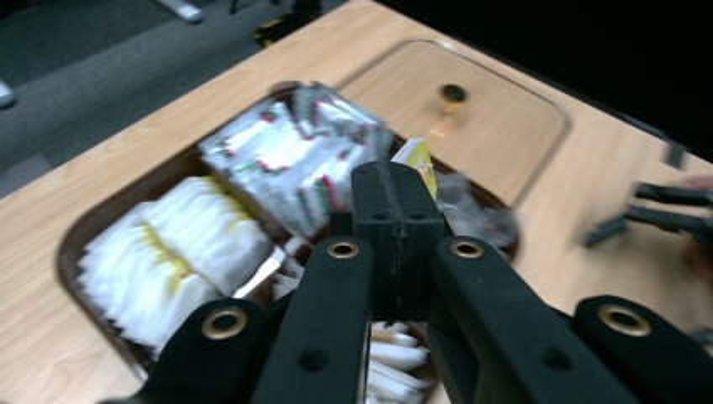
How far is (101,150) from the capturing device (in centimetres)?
37.0

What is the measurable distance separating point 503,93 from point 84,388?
517 millimetres

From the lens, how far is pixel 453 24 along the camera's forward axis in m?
0.591

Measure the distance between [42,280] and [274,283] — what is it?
19.3 cm

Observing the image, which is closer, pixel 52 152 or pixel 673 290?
pixel 673 290

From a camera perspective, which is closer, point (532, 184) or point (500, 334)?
point (500, 334)

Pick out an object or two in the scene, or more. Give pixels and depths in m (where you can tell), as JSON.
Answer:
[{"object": "tray", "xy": [71, 253], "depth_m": 0.250}, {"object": "small yellow packet", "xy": [417, 157]}, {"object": "lid", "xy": [495, 127], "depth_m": 0.434}]

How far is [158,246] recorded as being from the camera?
0.277m

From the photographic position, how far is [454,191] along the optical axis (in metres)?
0.288

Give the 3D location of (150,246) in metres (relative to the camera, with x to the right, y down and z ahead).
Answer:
(-0.154, 0.034, 0.273)

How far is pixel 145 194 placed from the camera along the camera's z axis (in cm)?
28.9

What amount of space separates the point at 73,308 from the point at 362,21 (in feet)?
1.651

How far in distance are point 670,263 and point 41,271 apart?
0.556 metres

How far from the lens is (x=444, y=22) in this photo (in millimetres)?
596

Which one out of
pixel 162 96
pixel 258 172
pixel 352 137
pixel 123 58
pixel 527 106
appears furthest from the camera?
pixel 123 58

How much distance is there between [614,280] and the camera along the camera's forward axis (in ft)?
1.076

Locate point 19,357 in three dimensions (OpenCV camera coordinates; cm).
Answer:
(-23.5, 11.0, 25.4)

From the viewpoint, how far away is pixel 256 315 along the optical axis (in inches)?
2.42
